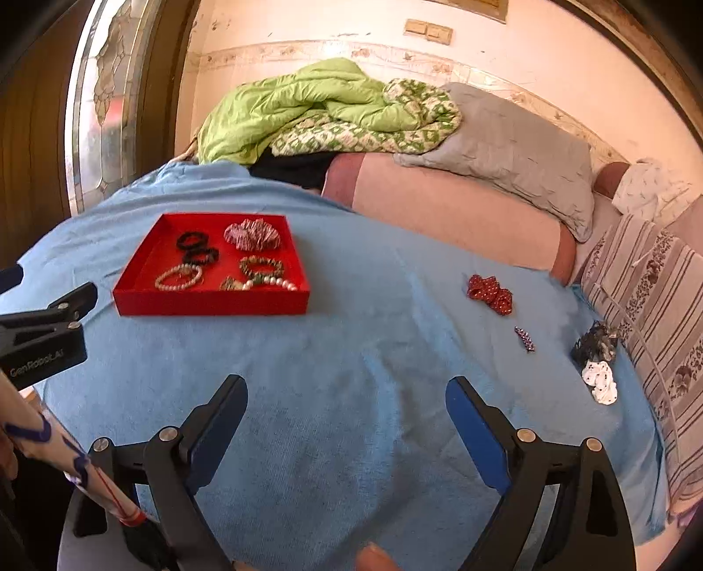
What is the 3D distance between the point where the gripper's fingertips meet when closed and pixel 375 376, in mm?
139

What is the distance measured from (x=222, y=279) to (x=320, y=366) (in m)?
0.183

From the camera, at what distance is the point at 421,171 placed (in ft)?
2.121

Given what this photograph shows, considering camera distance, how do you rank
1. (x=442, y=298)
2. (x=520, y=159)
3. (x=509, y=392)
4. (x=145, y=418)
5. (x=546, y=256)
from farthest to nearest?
(x=546, y=256) > (x=520, y=159) > (x=442, y=298) > (x=509, y=392) > (x=145, y=418)

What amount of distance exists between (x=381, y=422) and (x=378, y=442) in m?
0.020

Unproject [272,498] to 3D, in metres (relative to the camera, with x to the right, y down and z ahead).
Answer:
(-0.052, 0.136, 0.147)

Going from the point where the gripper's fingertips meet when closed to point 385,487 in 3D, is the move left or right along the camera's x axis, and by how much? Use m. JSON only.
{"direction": "right", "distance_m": 0.027}

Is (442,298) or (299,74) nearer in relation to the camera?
(442,298)

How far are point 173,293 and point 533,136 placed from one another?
37.82 inches

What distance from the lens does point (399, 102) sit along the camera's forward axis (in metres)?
0.575

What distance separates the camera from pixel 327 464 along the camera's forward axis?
177mm

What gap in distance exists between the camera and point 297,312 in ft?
1.034

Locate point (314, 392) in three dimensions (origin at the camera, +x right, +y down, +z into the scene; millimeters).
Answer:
(-29, 80, 231)

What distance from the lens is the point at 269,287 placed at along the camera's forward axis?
0.342 meters

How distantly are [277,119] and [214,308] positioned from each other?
2.219ft

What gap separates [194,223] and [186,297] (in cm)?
23.3

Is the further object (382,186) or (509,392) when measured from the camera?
(382,186)

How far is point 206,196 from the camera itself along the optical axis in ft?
1.778

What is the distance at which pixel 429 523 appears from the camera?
0.476 feet

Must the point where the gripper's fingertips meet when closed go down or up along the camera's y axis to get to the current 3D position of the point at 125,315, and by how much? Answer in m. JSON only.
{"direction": "up", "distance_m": 0.022}

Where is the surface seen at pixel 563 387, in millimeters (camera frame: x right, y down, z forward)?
(319, 125, 287)

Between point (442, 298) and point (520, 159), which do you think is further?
point (520, 159)

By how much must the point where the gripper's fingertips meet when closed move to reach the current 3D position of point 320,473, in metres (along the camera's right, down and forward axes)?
(-0.020, 0.090, 0.041)

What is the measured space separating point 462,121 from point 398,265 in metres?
0.499

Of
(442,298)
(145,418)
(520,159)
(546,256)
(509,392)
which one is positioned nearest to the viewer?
(145,418)

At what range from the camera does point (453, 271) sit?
1.673 feet

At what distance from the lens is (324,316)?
1.065 ft
